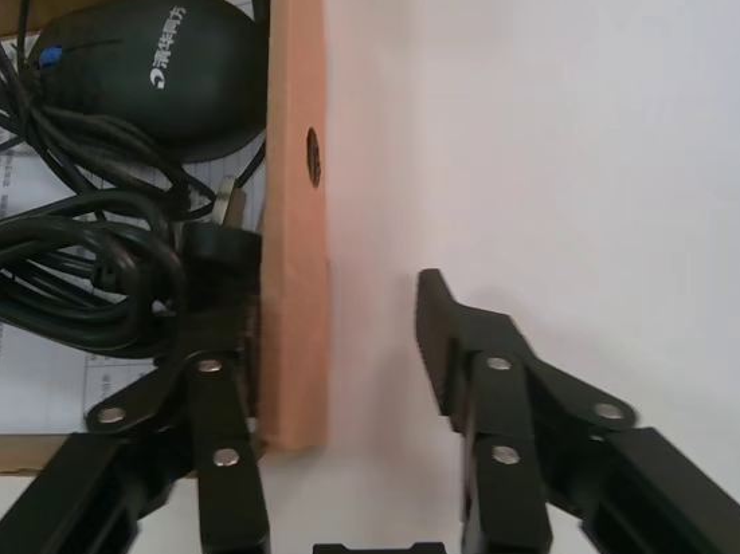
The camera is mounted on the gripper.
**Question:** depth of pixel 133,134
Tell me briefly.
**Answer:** The image puts pixel 133,134 at a depth of 18.4 centimeters.

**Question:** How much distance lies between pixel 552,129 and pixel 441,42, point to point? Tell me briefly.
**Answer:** Going straight from pixel 552,129 to pixel 441,42 covers 4.8 centimeters.

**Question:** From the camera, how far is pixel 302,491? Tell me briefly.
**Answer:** Along the camera's viewing axis, pixel 302,491 is 17.8 centimeters out.

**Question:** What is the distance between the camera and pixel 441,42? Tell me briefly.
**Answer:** Along the camera's viewing axis, pixel 441,42 is 20.2 centimeters out.

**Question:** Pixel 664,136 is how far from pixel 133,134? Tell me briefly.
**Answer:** The estimated distance from pixel 664,136 to pixel 133,134 is 16.5 centimeters.

